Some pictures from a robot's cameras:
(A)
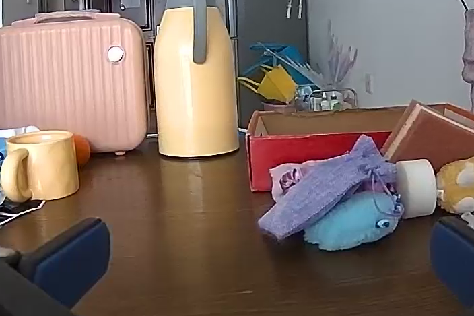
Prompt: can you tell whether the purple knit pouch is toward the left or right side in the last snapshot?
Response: right

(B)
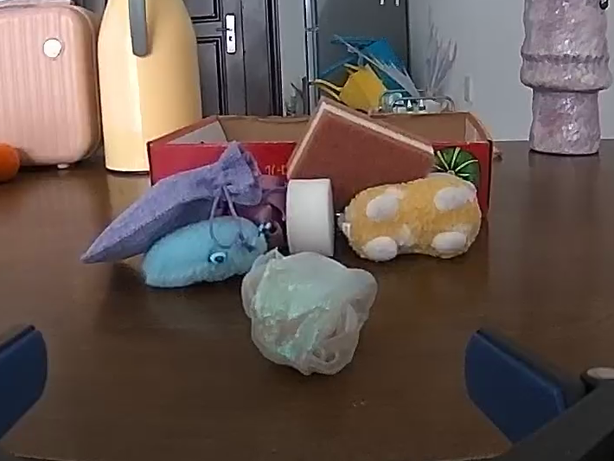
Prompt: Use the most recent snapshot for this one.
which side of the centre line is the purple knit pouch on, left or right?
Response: left

